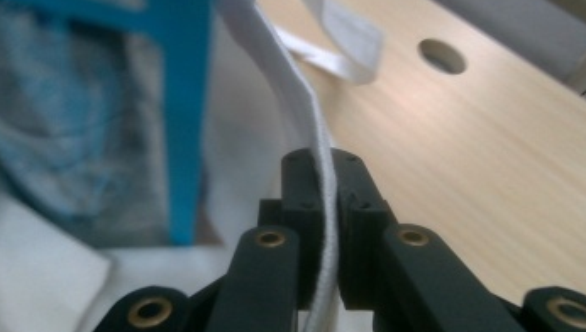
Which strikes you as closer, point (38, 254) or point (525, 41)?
point (38, 254)

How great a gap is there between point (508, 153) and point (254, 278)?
11.40 inches

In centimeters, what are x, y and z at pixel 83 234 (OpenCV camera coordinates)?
(-10.5, 3.4, 18.2)

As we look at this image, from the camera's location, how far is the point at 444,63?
342 mm

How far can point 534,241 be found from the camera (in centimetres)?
25.0

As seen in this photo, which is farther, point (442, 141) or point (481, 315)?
point (442, 141)

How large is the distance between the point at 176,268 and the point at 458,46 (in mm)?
325

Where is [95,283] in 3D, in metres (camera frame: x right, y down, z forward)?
(-0.093, 0.055, 0.170)

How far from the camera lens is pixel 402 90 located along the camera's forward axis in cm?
30.4

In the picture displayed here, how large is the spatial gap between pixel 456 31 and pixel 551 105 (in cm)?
11.3

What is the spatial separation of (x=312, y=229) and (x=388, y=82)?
0.25m

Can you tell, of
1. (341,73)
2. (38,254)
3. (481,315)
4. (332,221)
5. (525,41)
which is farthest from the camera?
(525,41)

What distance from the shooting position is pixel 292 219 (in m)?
0.08

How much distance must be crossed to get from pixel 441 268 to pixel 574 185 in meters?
0.29

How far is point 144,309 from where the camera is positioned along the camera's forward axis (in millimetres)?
58

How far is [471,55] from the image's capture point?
353 mm

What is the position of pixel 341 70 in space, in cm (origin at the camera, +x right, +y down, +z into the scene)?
(3.9, -7.8, 29.7)

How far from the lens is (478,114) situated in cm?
30.8

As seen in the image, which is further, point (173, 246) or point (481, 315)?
point (173, 246)

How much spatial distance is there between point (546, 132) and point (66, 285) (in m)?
0.36

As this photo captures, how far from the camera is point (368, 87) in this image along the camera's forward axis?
0.973ft

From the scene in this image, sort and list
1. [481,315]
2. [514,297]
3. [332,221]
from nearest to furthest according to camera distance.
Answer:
[481,315] → [332,221] → [514,297]

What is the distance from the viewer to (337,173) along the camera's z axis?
9.4cm
